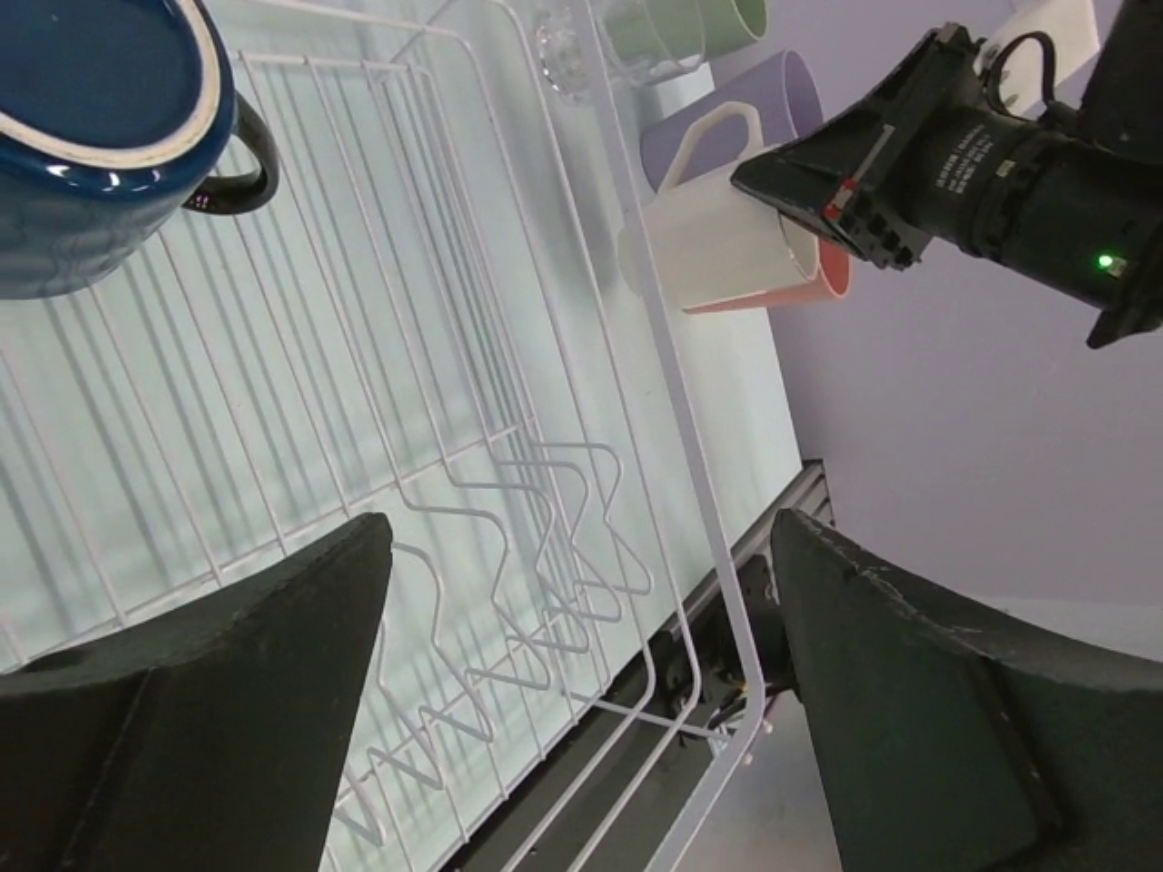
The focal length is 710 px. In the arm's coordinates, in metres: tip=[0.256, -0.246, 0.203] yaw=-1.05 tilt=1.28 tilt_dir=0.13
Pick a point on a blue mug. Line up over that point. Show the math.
Blue mug: at (122, 109)
Going straight down, the gripper lands at: (181, 553)
Error right in the picture ≈ -0.067 m
Error up in the picture ≈ 0.102 m
Picture right, in the arm's axes = (cos(yaw), sin(yaw)) = (cos(-1.05), sin(-1.05)) = (0.498, -0.867)
Picture up, in the arm's axes = (-sin(yaw), cos(yaw)) = (0.867, 0.498)
Move = error right × picture right + error up × picture up = -0.067 × (0.498, -0.867) + 0.102 × (0.867, 0.498) = (0.055, 0.109) m
New position = tip + move = (0.256, -0.246) + (0.055, 0.109) = (0.311, -0.137) m
Length of the move = √(0.055² + 0.109²) = 0.122 m
Lined up before moving (within 0.02 m)? 0.122 ≥ 0.02, so no
